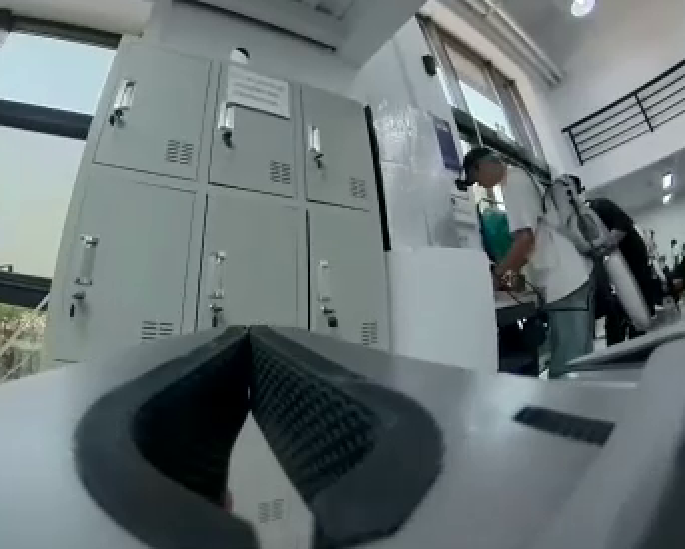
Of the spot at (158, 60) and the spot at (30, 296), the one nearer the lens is the spot at (158, 60).
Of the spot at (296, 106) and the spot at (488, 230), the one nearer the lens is the spot at (296, 106).
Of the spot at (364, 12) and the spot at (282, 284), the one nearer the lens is the spot at (282, 284).
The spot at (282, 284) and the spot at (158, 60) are 72.7 centimetres apart.
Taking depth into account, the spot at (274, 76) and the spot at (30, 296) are 130.3 centimetres apart.
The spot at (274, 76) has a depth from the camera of 82.2 centimetres.
